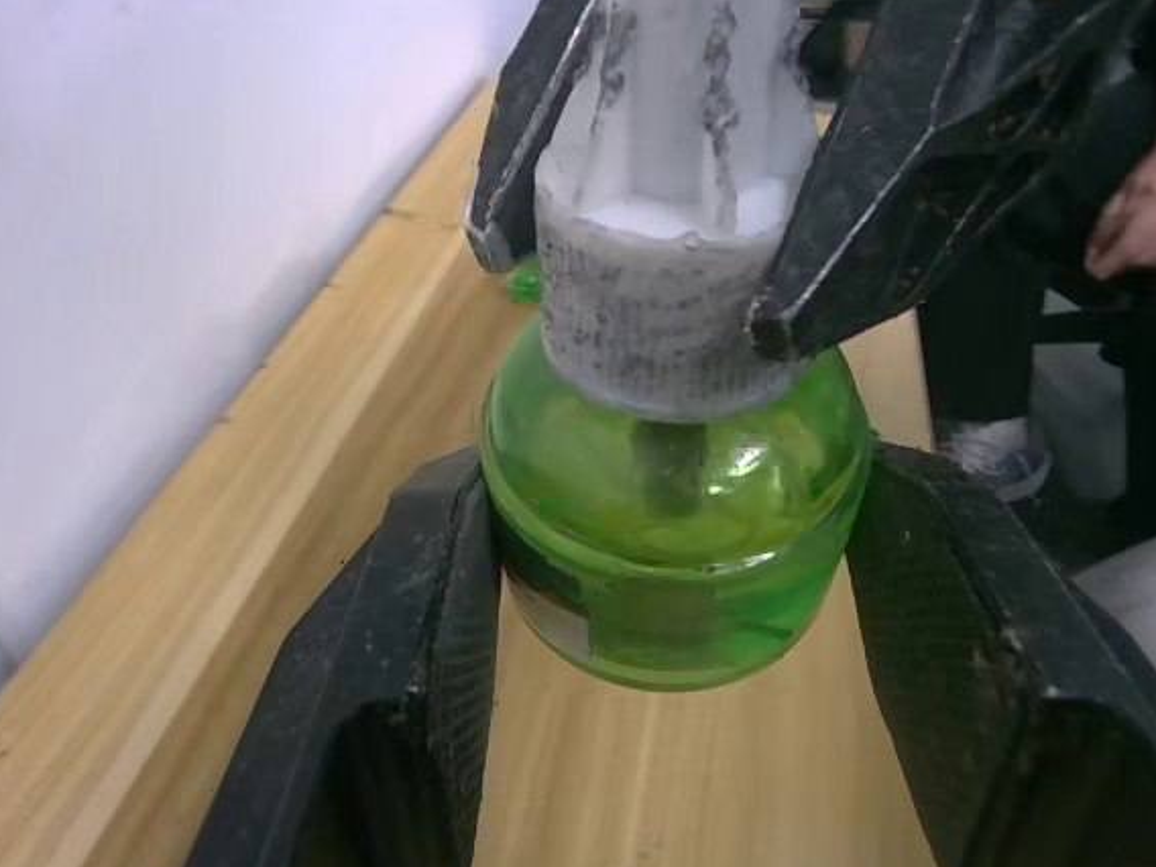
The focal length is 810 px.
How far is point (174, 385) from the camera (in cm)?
31.0
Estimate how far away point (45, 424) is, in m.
0.251
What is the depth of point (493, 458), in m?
0.080
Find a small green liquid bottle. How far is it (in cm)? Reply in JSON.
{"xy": [670, 552], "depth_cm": 7.1}
